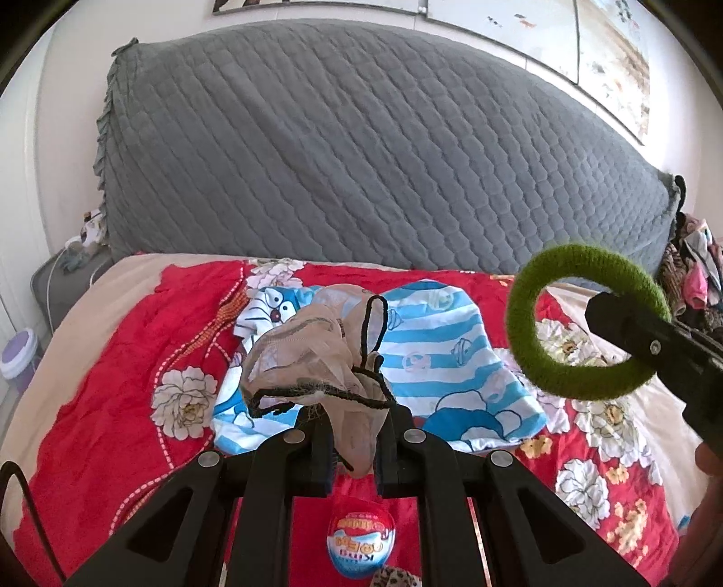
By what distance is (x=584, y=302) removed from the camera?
1.761 ft

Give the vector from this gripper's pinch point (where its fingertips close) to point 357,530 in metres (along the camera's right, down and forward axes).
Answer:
(0.001, 0.131, 0.030)

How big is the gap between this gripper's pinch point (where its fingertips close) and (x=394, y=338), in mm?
257

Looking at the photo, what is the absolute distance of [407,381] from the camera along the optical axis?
1.069 ft

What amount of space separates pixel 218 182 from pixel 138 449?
50.9 centimetres

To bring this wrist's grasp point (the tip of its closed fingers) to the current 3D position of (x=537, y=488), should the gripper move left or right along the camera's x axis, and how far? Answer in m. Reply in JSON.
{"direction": "right", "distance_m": 0.047}

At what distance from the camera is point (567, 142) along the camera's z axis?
47.9 centimetres

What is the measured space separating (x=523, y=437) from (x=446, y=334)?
18.9 centimetres

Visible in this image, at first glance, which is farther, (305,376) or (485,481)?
(305,376)

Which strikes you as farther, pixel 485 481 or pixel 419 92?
pixel 419 92

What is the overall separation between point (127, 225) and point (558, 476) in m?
0.921

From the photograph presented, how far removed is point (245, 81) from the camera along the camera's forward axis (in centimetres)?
39.4

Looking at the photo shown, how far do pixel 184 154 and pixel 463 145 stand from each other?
0.600 metres

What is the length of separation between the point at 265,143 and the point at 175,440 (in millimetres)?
529

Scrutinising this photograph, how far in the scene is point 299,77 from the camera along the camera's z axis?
408 mm

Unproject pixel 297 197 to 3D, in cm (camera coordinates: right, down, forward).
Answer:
(-12.2, -22.7, 52.9)

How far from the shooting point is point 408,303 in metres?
0.388

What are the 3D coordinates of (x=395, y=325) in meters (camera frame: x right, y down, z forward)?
(0.054, 0.023, 0.388)

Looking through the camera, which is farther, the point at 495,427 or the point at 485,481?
the point at 495,427

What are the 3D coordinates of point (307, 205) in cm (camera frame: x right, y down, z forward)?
(-10.3, -21.3, 53.8)

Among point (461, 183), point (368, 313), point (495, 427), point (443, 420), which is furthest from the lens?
point (461, 183)

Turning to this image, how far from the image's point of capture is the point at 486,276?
0.547 meters

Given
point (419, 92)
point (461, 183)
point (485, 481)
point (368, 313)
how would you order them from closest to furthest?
point (485, 481) → point (368, 313) → point (419, 92) → point (461, 183)

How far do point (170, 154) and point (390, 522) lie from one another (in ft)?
2.352

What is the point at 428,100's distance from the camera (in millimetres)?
446

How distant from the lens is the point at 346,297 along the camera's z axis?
13.2 cm

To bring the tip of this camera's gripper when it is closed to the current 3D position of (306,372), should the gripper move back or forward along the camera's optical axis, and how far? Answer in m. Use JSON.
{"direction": "back", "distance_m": 0.043}
